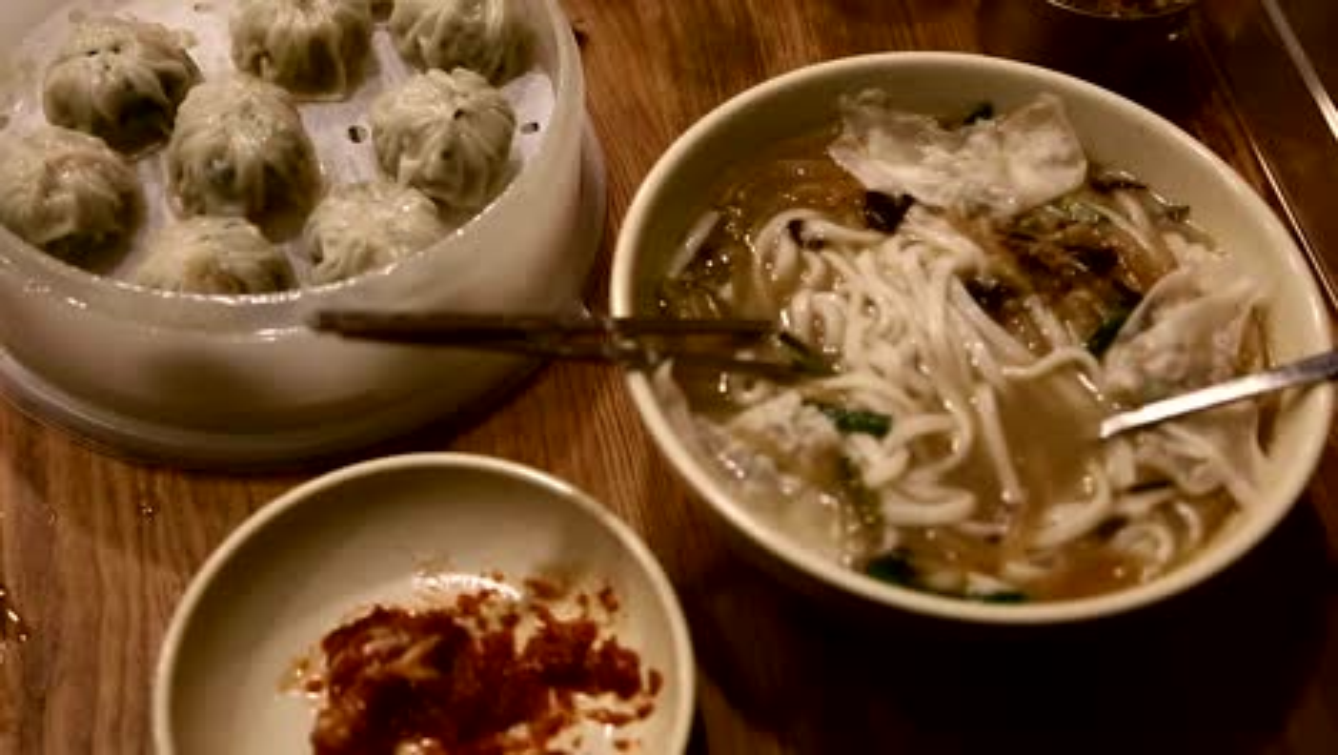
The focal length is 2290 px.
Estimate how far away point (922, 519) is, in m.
0.641
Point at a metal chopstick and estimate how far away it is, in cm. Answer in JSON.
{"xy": [584, 338], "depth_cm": 65.3}
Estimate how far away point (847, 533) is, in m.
0.641
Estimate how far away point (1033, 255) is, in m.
0.698
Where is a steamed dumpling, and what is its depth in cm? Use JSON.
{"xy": [118, 81], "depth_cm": 77.4}
